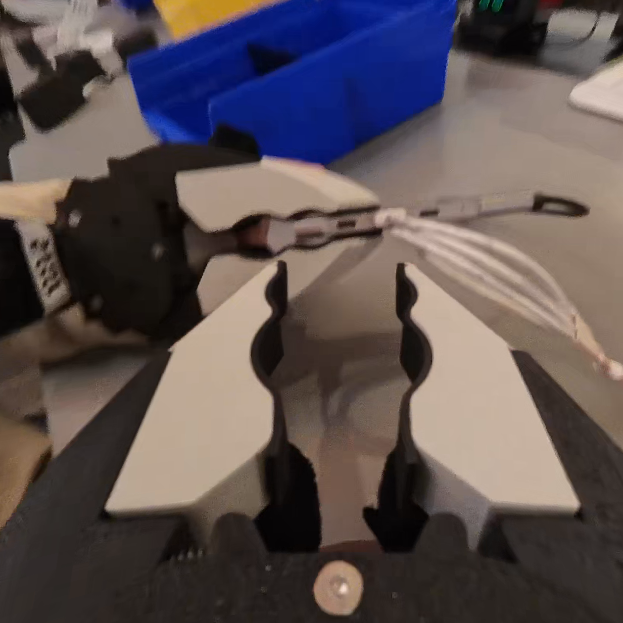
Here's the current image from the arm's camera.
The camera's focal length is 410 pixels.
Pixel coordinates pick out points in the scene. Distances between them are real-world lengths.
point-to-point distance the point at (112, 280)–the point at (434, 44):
39.1 cm
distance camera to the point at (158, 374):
9.0 cm
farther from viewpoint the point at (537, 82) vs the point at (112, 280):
the point at (537, 82)
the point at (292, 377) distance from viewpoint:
25.8 cm
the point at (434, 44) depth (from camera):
40.1 cm
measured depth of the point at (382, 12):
46.8 cm
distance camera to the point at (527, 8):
47.1 cm
